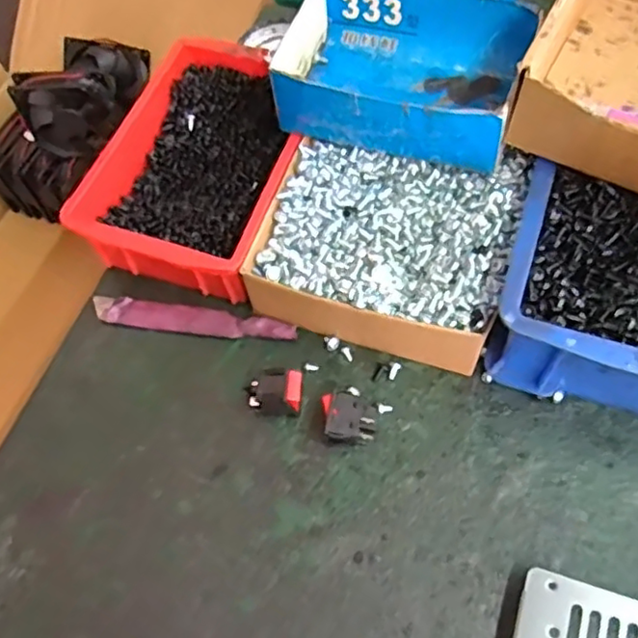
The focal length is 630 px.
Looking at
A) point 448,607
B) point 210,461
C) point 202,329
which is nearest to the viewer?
point 448,607

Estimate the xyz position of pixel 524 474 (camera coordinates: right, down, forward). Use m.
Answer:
(0.128, 0.097, 0.386)

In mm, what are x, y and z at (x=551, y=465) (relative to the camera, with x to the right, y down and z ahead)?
(146, 91, 389)

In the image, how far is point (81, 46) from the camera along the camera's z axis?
28.06 inches

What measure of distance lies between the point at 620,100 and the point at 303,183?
21.4cm

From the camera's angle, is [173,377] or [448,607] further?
[173,377]

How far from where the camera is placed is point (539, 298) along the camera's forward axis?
1.206 feet

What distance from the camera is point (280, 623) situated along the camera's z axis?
1.158 feet

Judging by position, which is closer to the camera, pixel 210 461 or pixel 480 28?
pixel 210 461

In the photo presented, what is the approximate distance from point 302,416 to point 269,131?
23.0 centimetres

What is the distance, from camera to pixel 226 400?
0.420 metres

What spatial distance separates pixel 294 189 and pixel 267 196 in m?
0.019

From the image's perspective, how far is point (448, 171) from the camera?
1.428 ft

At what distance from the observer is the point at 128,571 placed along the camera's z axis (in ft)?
1.228

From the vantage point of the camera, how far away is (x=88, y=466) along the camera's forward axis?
40.2cm

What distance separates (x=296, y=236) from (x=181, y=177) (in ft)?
0.413

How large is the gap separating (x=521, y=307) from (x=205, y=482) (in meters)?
0.219

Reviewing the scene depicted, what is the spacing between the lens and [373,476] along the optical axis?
1.277 feet

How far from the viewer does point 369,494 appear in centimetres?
38.4

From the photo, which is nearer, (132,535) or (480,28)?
(132,535)

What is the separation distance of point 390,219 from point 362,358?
3.83 inches

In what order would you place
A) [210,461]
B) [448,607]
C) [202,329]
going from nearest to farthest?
[448,607], [210,461], [202,329]

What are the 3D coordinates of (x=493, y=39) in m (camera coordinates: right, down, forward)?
(0.124, -0.198, 0.451)
